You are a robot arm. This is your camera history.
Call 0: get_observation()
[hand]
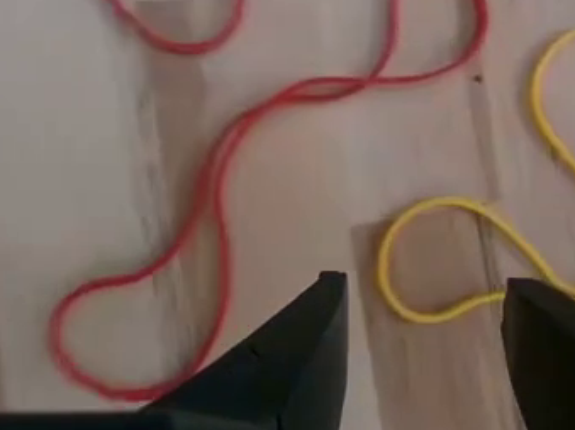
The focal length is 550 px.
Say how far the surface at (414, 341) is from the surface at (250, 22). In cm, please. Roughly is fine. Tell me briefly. Best guess: 9 centimetres.
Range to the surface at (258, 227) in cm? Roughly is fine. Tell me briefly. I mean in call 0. Roughly 14 centimetres.
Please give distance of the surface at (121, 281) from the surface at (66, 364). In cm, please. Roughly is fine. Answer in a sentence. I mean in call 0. The distance is about 2 centimetres.
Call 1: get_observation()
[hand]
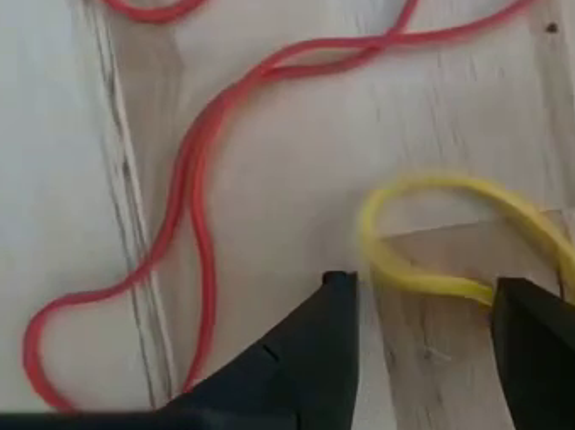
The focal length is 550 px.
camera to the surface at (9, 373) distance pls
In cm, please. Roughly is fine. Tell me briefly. Somewhere near 13 centimetres.
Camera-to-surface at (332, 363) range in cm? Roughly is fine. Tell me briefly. Looks like 8 centimetres.
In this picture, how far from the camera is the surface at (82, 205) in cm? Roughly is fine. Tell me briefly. 12 centimetres.
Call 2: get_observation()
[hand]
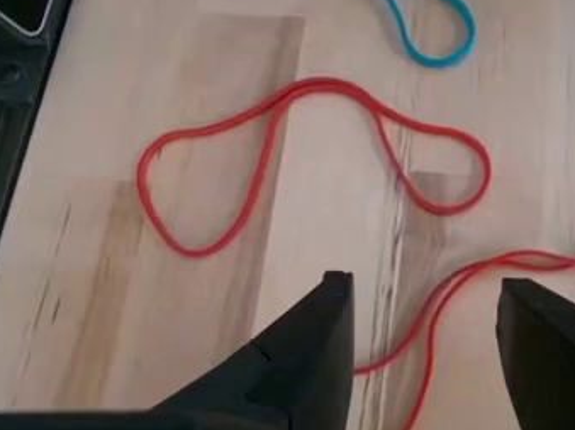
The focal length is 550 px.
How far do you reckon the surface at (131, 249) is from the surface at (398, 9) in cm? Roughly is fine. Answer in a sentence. They're about 12 centimetres apart.
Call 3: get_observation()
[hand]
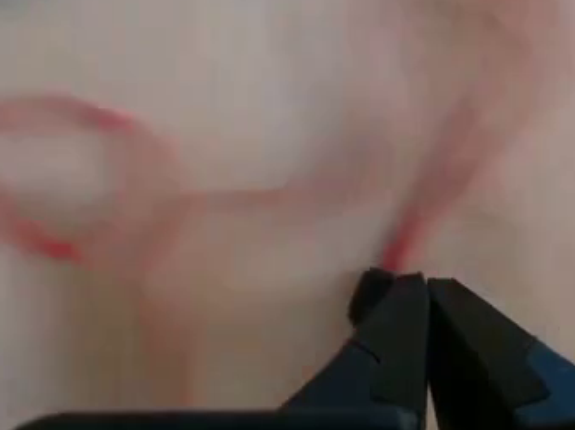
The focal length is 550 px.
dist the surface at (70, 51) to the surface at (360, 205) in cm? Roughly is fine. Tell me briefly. Best guess: 6 centimetres.
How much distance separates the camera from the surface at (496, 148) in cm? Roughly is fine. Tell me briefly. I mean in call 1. Somewhere near 10 centimetres.
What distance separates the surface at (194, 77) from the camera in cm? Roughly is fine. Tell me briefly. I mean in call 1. 11 centimetres or so.
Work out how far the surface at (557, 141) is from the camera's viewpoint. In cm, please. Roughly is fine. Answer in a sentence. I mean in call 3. The surface at (557, 141) sits about 10 centimetres away.
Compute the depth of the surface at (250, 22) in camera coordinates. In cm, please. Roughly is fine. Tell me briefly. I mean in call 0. Roughly 14 centimetres.
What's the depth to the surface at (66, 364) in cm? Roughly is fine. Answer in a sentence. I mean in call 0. That's 14 centimetres.
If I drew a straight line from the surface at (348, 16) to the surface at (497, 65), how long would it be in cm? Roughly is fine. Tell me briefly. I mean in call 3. Somewhere around 3 centimetres.
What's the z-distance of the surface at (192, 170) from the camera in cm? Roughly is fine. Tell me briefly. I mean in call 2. Approximately 20 centimetres.
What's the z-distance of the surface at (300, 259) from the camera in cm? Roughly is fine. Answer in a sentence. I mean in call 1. It's about 11 centimetres away.
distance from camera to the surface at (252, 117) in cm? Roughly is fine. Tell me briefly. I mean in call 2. 20 centimetres.
